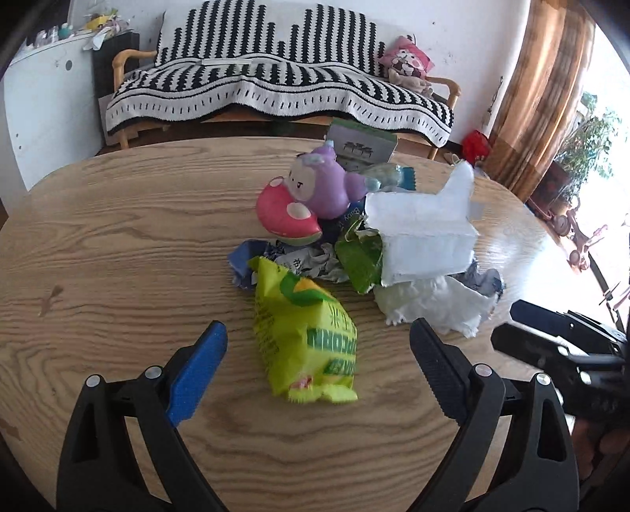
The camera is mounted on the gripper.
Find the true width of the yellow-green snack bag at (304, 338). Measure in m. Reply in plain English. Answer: 0.057 meters wide.
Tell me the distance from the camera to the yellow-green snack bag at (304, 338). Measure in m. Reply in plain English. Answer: The depth is 0.107 meters.
